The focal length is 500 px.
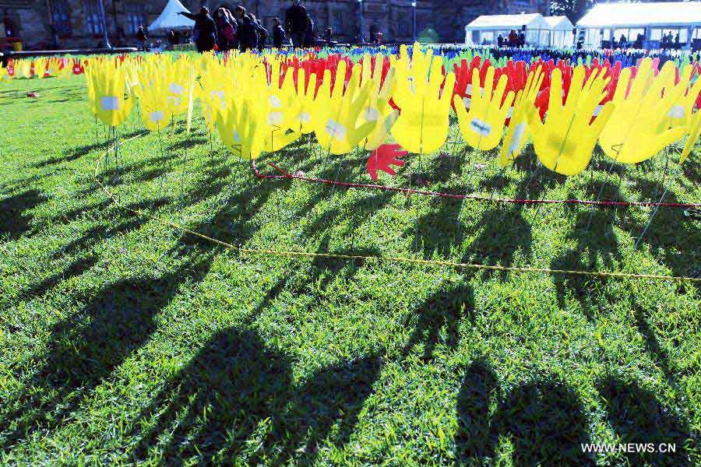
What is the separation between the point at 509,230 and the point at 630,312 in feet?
3.01

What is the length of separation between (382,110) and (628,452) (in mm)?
2025

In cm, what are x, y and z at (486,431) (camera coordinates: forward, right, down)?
(157, 43, 63)

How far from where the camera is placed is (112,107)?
11.0ft

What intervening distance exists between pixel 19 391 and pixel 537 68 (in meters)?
4.49

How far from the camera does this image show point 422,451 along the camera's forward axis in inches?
59.7

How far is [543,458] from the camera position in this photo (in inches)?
58.2

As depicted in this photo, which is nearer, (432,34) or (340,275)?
(340,275)

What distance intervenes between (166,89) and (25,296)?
6.65 ft

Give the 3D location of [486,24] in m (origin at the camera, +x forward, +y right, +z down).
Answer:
(32.03, 8.74, -13.45)

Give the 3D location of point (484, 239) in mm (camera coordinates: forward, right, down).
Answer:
(2826, 763, 33)

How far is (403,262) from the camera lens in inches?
102

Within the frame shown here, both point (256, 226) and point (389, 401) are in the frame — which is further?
point (256, 226)

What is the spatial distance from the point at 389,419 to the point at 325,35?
111ft

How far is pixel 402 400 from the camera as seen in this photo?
169 centimetres

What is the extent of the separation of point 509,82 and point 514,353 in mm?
3114

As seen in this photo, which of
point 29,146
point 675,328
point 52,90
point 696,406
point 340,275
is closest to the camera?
point 696,406

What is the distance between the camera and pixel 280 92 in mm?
3400

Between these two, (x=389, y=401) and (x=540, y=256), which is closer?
(x=389, y=401)

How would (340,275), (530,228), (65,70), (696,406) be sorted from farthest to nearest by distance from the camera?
(65,70), (530,228), (340,275), (696,406)

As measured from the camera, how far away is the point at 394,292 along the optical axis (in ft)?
7.59

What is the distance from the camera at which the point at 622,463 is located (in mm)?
1464

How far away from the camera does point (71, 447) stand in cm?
153
